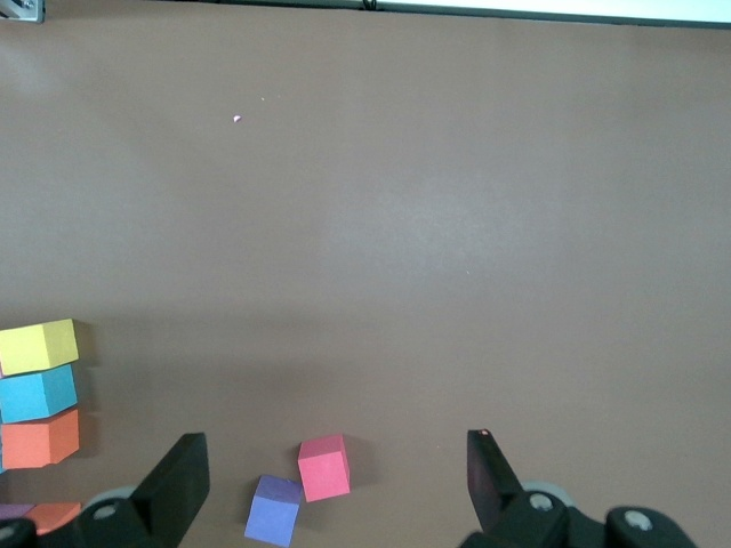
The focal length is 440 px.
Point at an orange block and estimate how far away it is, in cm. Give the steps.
Location: (34, 444)
Opposite edges: (35, 420), (46, 465)
Size in pixels = sqrt((46 - 35)^2 + (465 - 420)^2) = 46 px
Actual size: about 6.2 cm
Distance from the camera = focal length * actual size / size in pixels = 440 * 6.2 / 46 = 59.3 cm
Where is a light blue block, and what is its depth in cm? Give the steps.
Location: (31, 396)
Opposite edges: (32, 374), (41, 418)
Size in pixels = sqrt((41 - 32)^2 + (418 - 374)^2) = 45 px
Actual size: about 6.0 cm
Distance from the camera = focal length * actual size / size in pixels = 440 * 6.0 / 45 = 58.7 cm
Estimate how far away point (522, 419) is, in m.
0.64
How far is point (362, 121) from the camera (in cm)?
62.8
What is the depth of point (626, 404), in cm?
64.4
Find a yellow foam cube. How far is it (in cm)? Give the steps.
Location: (41, 347)
Opposite edges: (33, 326), (40, 370)
Size in pixels = sqrt((40 - 33)^2 + (370 - 326)^2) = 45 px
Actual size: about 5.8 cm
Distance from the camera = focal length * actual size / size in pixels = 440 * 5.8 / 45 = 56.7 cm
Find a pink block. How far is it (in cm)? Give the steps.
Location: (323, 459)
Opposite edges: (318, 439), (330, 497)
Size in pixels = sqrt((330 - 318)^2 + (497 - 439)^2) = 59 px
Actual size: about 7.6 cm
Distance from the camera = focal length * actual size / size in pixels = 440 * 7.6 / 59 = 56.7 cm
